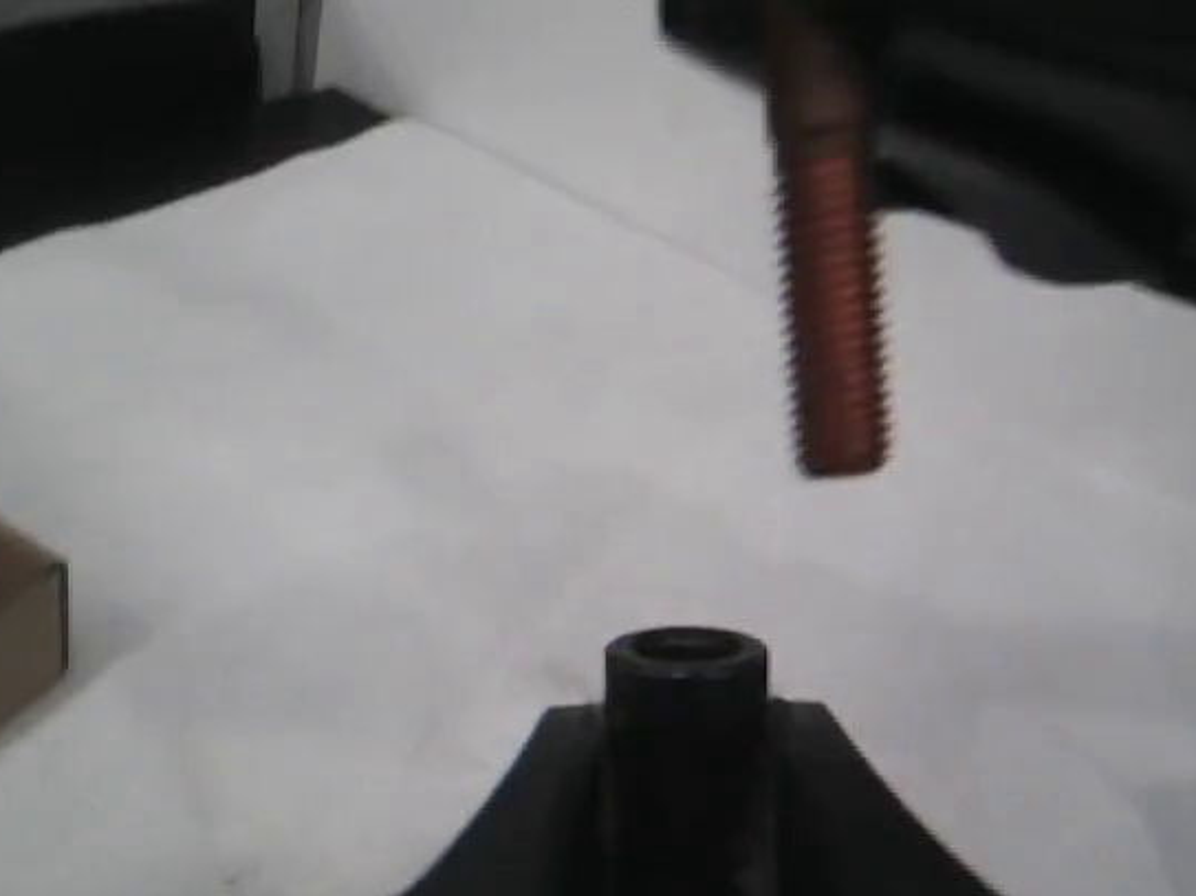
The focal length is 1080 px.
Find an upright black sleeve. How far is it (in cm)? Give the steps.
Pixel: (686, 815)
Edges: (609, 806), (767, 806)
Apparent size = 767 - 609 = 158 px
Actual size ≈ 1.6 cm
Depth = focal length × actual size / apparent size = 1080 × 1.6 / 158 = 10.9 cm
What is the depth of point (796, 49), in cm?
9.1
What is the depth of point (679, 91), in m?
0.62
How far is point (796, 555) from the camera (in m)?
0.55
